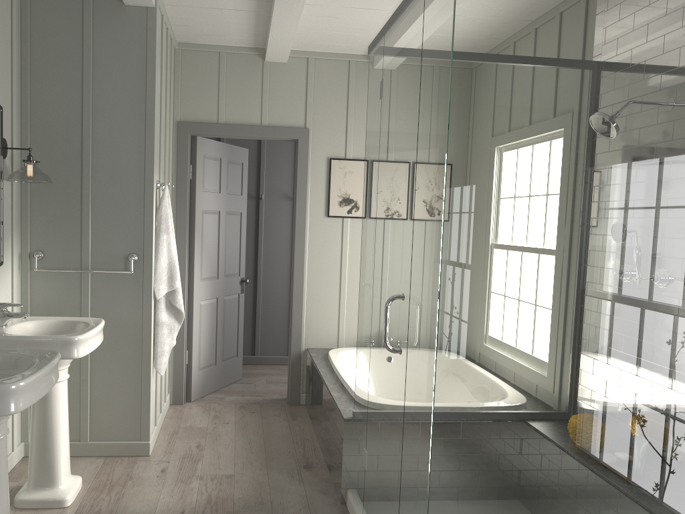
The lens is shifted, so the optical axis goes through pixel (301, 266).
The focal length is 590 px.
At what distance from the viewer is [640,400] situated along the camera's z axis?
1.93 m

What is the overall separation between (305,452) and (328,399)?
1.49 feet

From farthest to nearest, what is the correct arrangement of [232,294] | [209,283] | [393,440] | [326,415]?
[232,294] → [209,283] → [326,415] → [393,440]

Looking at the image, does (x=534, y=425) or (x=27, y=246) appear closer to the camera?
(x=534, y=425)

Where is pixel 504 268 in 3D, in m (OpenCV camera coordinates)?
(0.64, 0.01, 1.85)

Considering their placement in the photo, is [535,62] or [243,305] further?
[243,305]

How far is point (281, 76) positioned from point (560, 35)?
118 inches

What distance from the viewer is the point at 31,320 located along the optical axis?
319cm

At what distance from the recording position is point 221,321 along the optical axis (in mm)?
5070

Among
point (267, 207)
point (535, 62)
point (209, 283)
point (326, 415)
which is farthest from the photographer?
point (267, 207)

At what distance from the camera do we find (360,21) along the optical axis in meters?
3.85

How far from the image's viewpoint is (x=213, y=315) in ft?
16.2

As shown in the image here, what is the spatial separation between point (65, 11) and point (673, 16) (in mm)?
3032

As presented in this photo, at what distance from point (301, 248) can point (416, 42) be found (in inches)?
103

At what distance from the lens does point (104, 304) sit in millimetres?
3552

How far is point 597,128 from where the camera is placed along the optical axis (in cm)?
184

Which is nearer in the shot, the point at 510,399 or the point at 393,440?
the point at 510,399

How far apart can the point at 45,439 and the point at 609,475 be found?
2526mm

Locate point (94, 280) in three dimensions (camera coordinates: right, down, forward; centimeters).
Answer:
(-123, 8, 353)

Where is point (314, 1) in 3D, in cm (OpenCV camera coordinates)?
(8, -158, 352)

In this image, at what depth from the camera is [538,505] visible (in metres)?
1.93

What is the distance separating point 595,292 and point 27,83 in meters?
3.14

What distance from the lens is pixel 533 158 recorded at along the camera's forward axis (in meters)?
1.83
